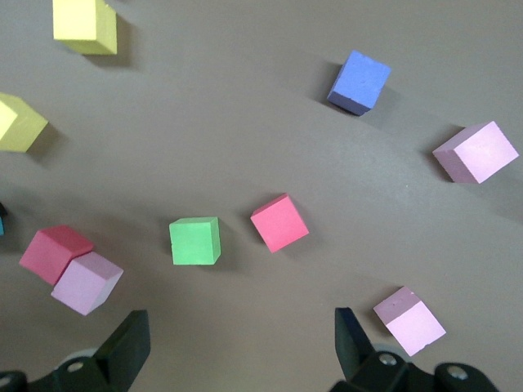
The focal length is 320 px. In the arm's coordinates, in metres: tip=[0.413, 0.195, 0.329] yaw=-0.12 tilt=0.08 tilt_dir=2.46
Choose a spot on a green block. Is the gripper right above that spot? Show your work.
Green block: at (194, 236)
Going straight down, the gripper lands at: (267, 225)
Offset right in the picture ≈ -0.101 m
Offset up in the picture ≈ -0.015 m
Picture right, in the arm's axes = (cos(yaw), sin(yaw)) = (cos(-0.12), sin(-0.12)) = (0.993, -0.120)
Picture up, in the arm's axes = (-sin(yaw), cos(yaw)) = (0.120, 0.993)
Move = offset right × picture right + offset up × picture up = -0.101 × (0.993, -0.120) + (-0.015) × (0.120, 0.993) = (-0.102, -0.003) m
Target = tip + move = (0.413, 0.195) + (-0.102, -0.003) = (0.311, 0.192) m
Distance to move = √((-0.102)² + (-0.003)²) = 0.102 m
Lined up (within 0.02 m)? 0.102 ≥ 0.02, so no
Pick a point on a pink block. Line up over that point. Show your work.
Pink block: at (279, 222)
Going straight down, the gripper lands at: (267, 225)
Offset right in the picture ≈ 0.017 m
Offset up in the picture ≈ 0.004 m
Picture right, in the arm's axes = (cos(yaw), sin(yaw)) = (cos(-0.12), sin(-0.12)) = (0.993, -0.120)
Picture up, in the arm's axes = (-sin(yaw), cos(yaw)) = (0.120, 0.993)
Move = offset right × picture right + offset up × picture up = 0.017 × (0.993, -0.120) + 0.004 × (0.120, 0.993) = (0.017, 0.002) m
Target = tip + move = (0.413, 0.195) + (0.017, 0.002) = (0.430, 0.197) m
Distance to move = √(0.017² + 0.002²) = 0.017 m
Lined up before moving (within 0.02 m)? 0.017 < 0.02, so yes
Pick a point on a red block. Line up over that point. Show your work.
Red block: at (55, 245)
Going straight down, the gripper lands at: (267, 225)
Offset right in the picture ≈ -0.305 m
Offset up in the picture ≈ -0.028 m
Picture right, in the arm's axes = (cos(yaw), sin(yaw)) = (cos(-0.12), sin(-0.12)) = (0.993, -0.120)
Picture up, in the arm's axes = (-sin(yaw), cos(yaw)) = (0.120, 0.993)
Move = offset right × picture right + offset up × picture up = -0.305 × (0.993, -0.120) + (-0.028) × (0.120, 0.993) = (-0.306, 0.009) m
Target = tip + move = (0.413, 0.195) + (-0.306, 0.009) = (0.107, 0.204) m
Distance to move = √((-0.306)² + 0.009²) = 0.306 m
Lined up before moving (within 0.02 m)? 0.306 ≥ 0.02, so no
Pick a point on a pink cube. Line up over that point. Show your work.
Pink cube: at (480, 150)
Going straight down, the gripper lands at: (267, 225)
Offset right in the picture ≈ 0.284 m
Offset up in the picture ≈ 0.100 m
Picture right, in the arm's axes = (cos(yaw), sin(yaw)) = (cos(-0.12), sin(-0.12)) = (0.993, -0.120)
Picture up, in the arm's axes = (-sin(yaw), cos(yaw)) = (0.120, 0.993)
Move = offset right × picture right + offset up × picture up = 0.284 × (0.993, -0.120) + 0.100 × (0.120, 0.993) = (0.294, 0.065) m
Target = tip + move = (0.413, 0.195) + (0.294, 0.065) = (0.707, 0.260) m
Distance to move = √(0.294² + 0.065²) = 0.301 m
Lined up before moving (within 0.02 m)? 0.301 ≥ 0.02, so no
